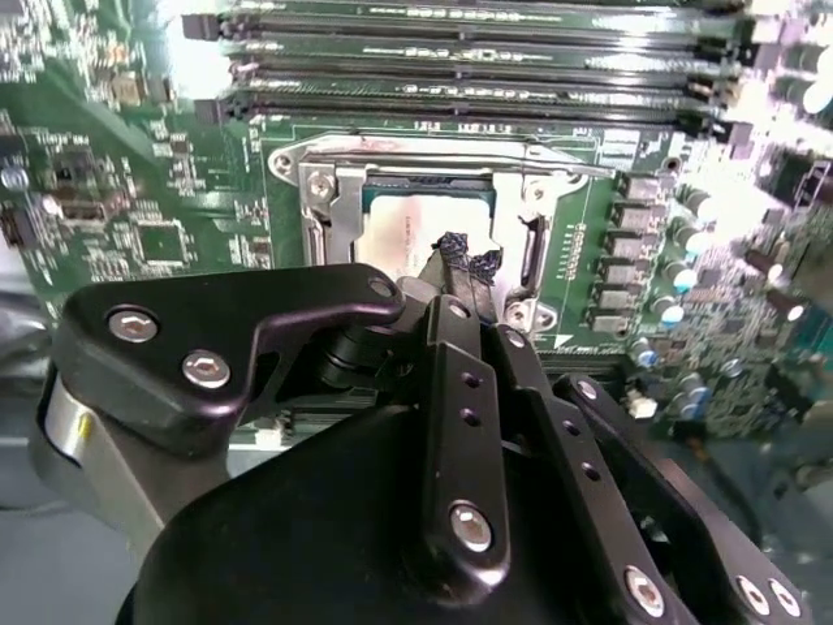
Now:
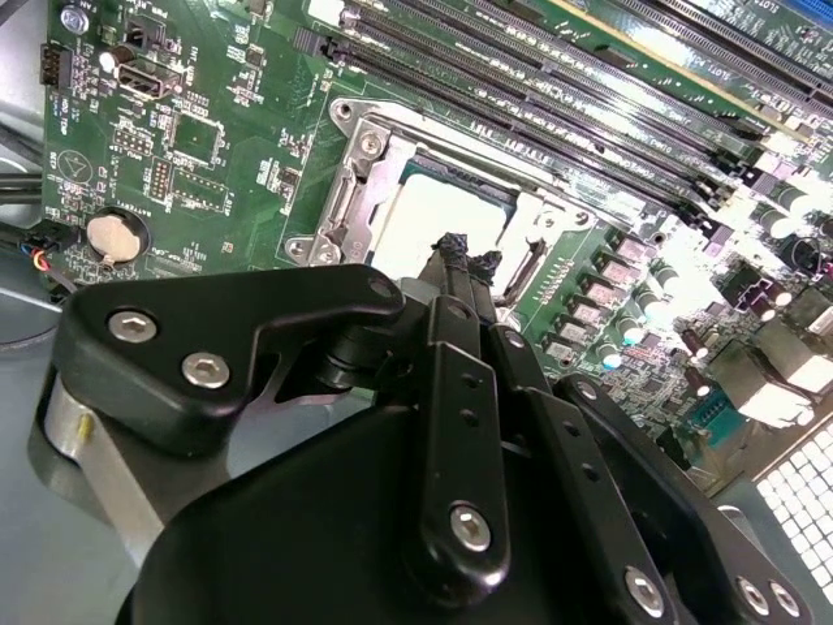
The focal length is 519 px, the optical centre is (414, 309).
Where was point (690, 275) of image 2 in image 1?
[726, 190]
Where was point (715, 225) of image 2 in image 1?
[727, 126]
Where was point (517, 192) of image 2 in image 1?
[490, 175]
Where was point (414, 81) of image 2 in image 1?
[337, 105]
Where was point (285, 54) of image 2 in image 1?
[205, 131]
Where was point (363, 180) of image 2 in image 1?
[329, 223]
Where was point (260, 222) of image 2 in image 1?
hidden
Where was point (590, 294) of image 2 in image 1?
[617, 253]
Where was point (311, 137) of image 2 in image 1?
[264, 200]
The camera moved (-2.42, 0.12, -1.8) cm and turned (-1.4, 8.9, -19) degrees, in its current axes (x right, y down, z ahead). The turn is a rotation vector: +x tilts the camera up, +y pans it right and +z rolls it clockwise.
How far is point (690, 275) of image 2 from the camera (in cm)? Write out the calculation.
Match in image 1: (726, 190)
Lens distortion: small
Corrected for the turn = (726, 190) rotated by (1.4, -8.9, 19) degrees = (648, 274)
Shift in x = 648 - 690 = -42 px
Pixels from centre = 648 - 414 = 234 px
Depth = (focal length × move right - pixels from centre × move ahead) / shift = (519 × (-2.42) - 234 × (-1.8)) / (-42) = (-1255.98 - (-421.2)) / (-42) = -834.78 / (-42) = 19.9 cm
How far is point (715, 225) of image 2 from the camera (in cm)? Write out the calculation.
Match in image 1: (727, 126)
Lens distortion: small
Corrected for the turn = (727, 126) rotated by (1.4, -8.9, 19) degrees = (668, 219)
Shift in x = 668 - 715 = -47 px
Pixels from centre = 668 - 414 = 254 px
Depth = (focal length × move right - pixels from centre × move ahead) / shift = (519 × (-2.42) - 254 × (-1.8)) / (-47) = (-1255.98 - (-457.2)) / (-47) = -798.78 / (-47) = 17.0 cm
